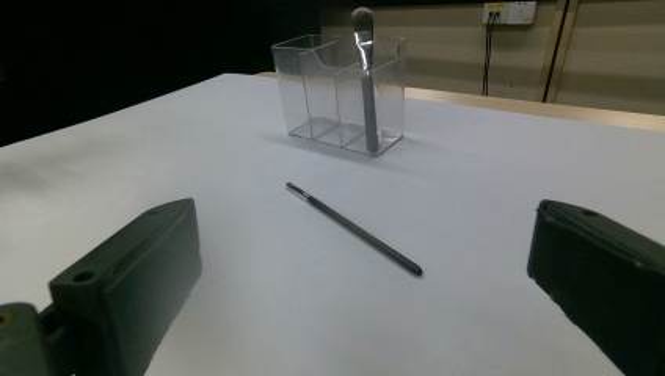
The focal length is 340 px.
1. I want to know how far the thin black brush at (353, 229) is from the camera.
Approximately 9.6 inches.
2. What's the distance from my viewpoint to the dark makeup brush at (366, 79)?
Approximately 11.6 inches.
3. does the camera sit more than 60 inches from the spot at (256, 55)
No.
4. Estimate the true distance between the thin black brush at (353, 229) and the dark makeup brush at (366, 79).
Approximately 5.3 inches.
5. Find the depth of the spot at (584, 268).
Approximately 2.7 inches.
